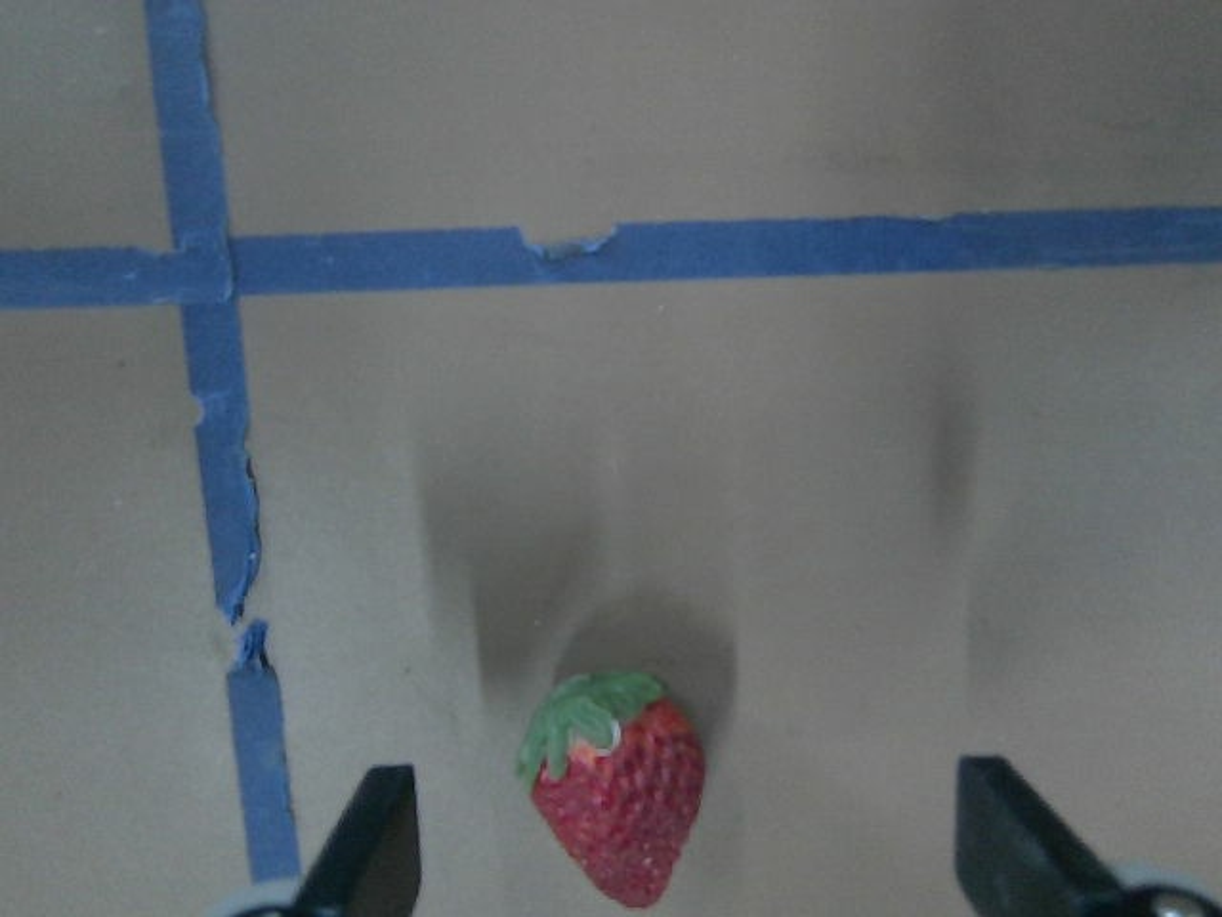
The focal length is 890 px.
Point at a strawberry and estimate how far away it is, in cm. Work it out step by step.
Position in the image: (617, 788)
Edge pixels: (555, 688), (677, 854)
Size in pixels = √((677 - 555)² + (854 - 688)²) = 206 px
Physical size ≈ 3.5 cm
Depth = focal length × physical size / size in pixels = 890 × 3.5 / 206 = 15.1 cm
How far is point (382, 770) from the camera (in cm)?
14.2
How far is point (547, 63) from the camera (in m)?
0.15
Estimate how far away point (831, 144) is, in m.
0.15
